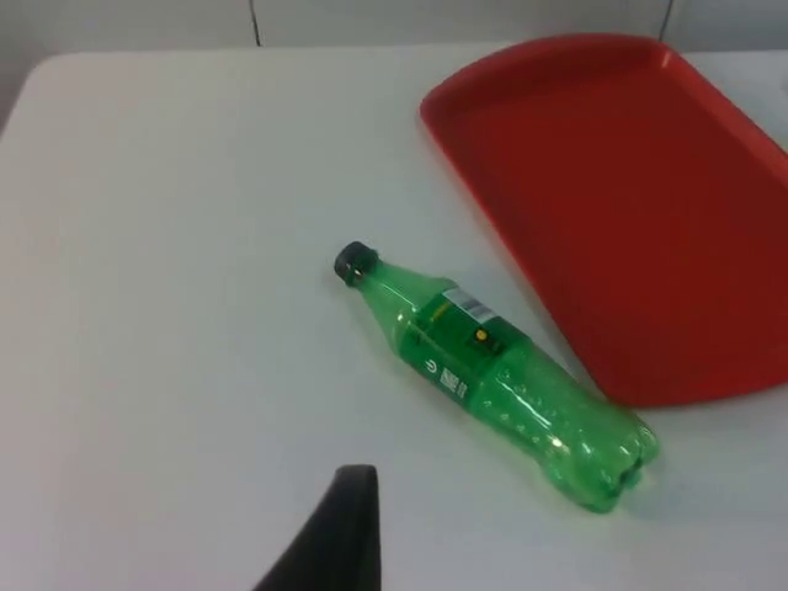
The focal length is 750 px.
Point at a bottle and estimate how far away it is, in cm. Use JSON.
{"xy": [589, 443], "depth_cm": 42.6}
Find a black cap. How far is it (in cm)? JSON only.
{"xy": [357, 259], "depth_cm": 51.8}
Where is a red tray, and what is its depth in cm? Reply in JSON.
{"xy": [633, 191], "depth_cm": 60.5}
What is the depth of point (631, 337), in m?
0.517
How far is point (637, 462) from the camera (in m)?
0.425
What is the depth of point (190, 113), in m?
0.665
